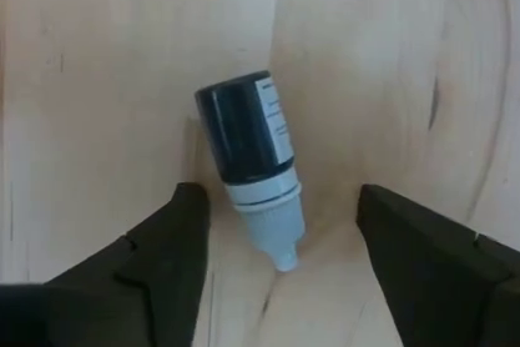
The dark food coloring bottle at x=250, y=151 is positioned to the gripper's left.
